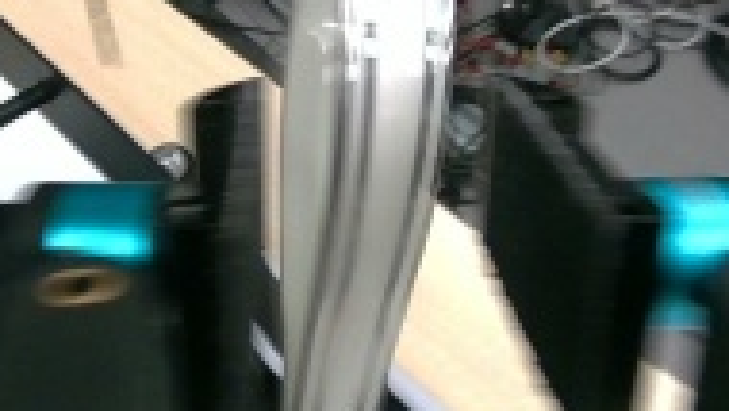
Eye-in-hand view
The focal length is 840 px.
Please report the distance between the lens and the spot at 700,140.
It's 126.0 centimetres away.
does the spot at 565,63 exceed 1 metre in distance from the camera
Yes
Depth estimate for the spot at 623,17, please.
Approximately 135.4 centimetres.
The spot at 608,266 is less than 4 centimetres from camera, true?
No
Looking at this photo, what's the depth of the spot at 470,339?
About 37.7 centimetres from the camera.
